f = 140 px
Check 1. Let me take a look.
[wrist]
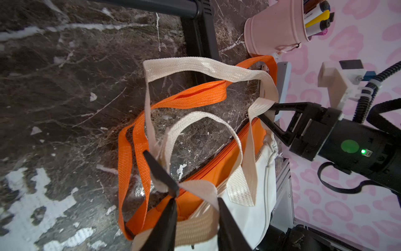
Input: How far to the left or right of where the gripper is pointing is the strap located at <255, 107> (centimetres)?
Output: Right 10.1cm
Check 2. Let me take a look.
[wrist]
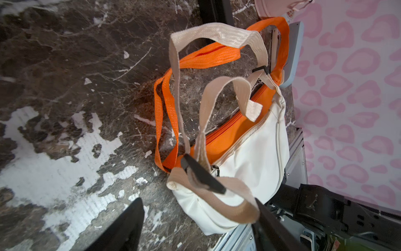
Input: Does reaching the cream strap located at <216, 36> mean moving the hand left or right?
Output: Right
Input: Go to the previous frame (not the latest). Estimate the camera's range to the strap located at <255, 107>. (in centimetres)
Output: 23.7cm
